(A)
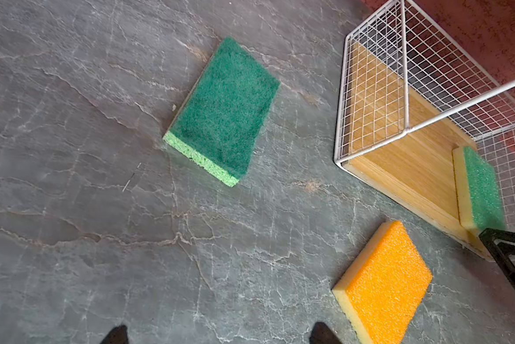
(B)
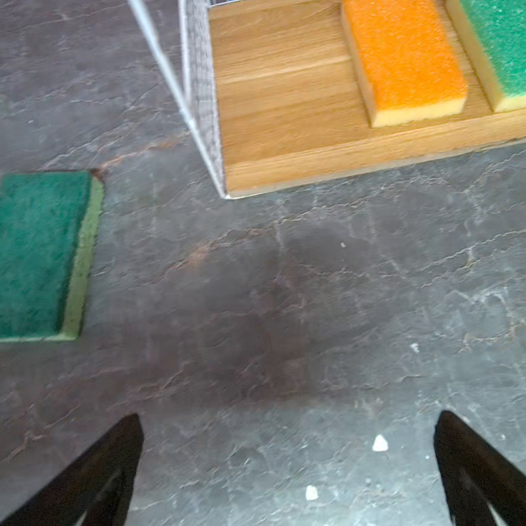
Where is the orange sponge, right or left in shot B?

right

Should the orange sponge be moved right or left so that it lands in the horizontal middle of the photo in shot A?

left

